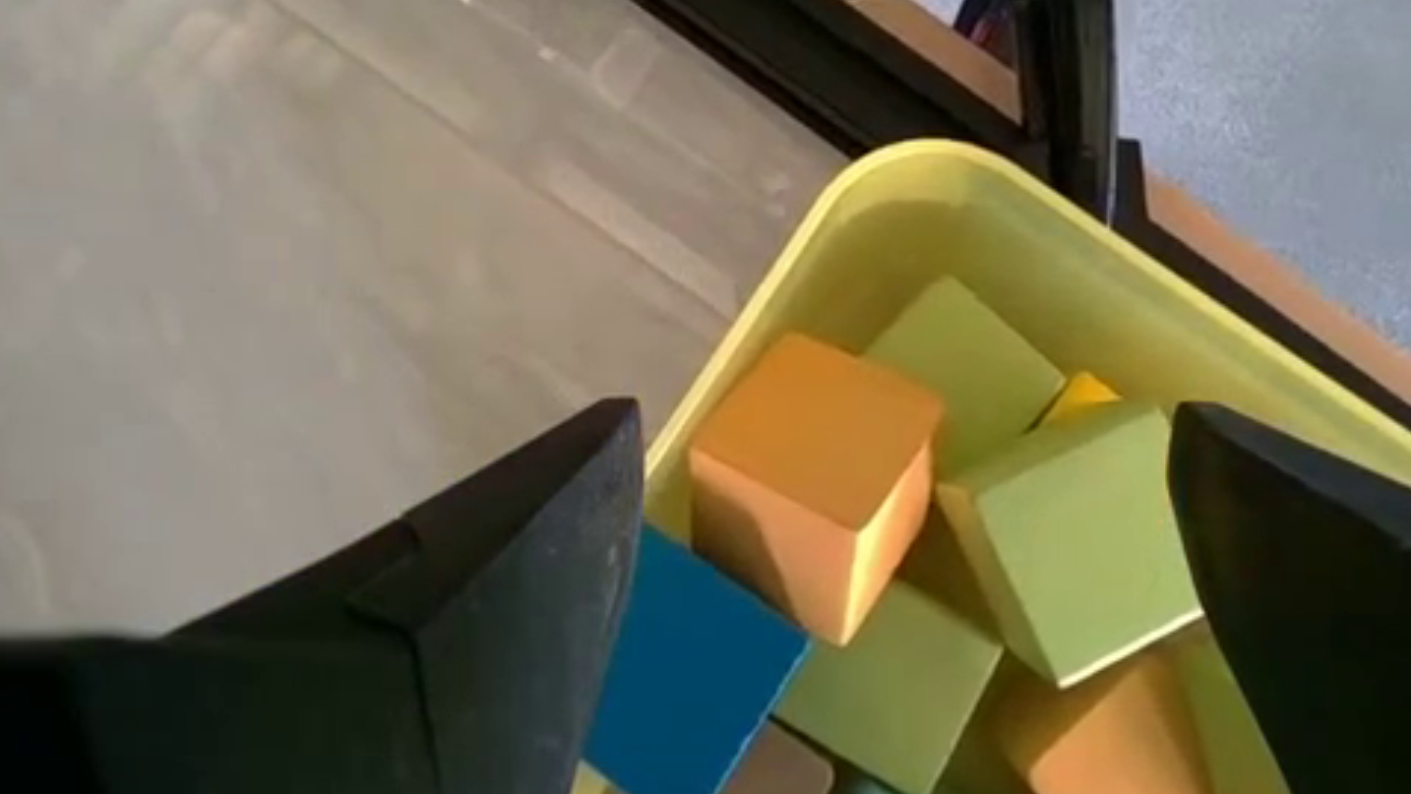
With the green block at x=884, y=692 as the goal, is the required motion of the orange block at x=1099, y=742 to the left or to the right in the image?
A. right
B. left
B. left

Is the green block at x=884, y=692 narrow enough for the fingers, given they open to 4.7 centimeters?
A. Yes
B. No
A. Yes

